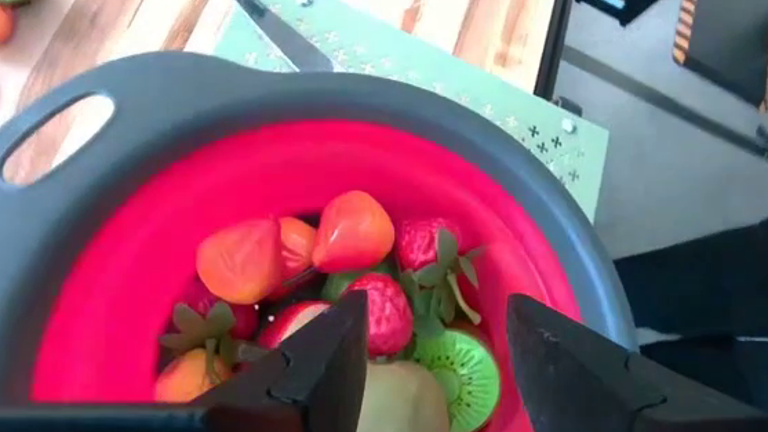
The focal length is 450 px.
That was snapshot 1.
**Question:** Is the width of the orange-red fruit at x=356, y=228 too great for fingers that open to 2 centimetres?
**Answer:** yes

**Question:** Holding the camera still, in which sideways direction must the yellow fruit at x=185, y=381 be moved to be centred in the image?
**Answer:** right

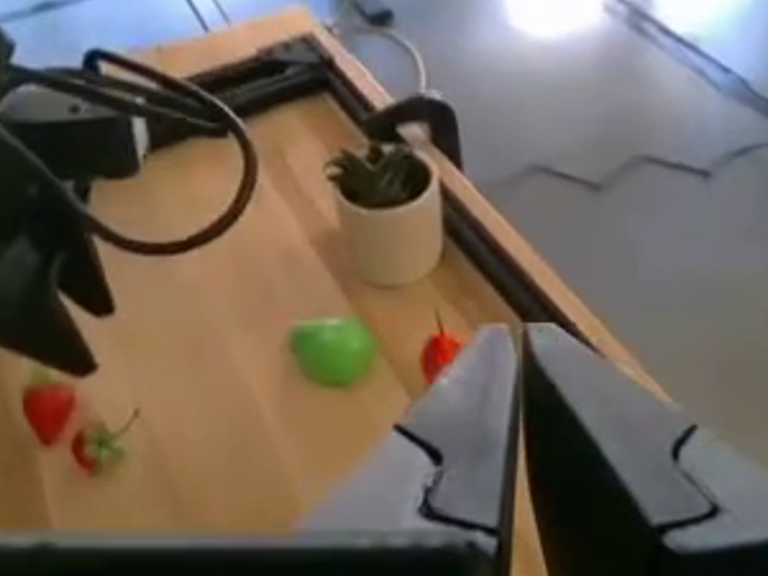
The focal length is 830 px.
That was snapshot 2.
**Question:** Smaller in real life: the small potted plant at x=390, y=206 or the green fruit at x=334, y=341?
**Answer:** the green fruit

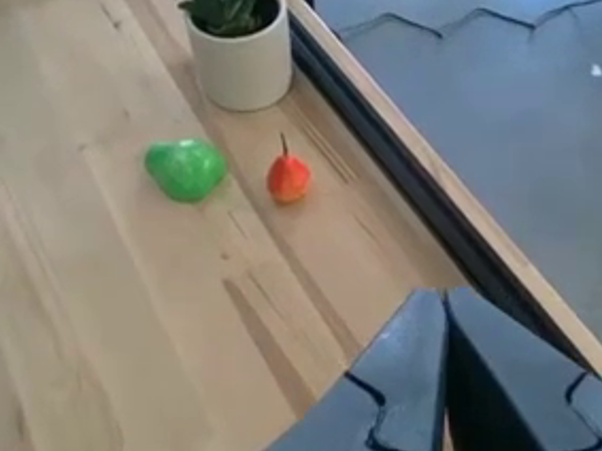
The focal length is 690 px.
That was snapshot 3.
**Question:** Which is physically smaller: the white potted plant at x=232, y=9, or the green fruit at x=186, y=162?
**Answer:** the green fruit

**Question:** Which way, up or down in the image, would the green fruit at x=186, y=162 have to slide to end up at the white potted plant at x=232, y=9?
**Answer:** up

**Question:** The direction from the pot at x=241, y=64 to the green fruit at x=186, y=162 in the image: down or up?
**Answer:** down

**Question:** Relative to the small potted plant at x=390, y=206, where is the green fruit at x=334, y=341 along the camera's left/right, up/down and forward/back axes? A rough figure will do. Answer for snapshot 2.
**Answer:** left by 3 centimetres, then down by 9 centimetres, then back by 4 centimetres

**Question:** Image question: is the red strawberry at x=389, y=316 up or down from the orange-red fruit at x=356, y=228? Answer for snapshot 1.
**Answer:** down

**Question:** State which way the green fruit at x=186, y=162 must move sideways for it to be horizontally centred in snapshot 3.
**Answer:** right

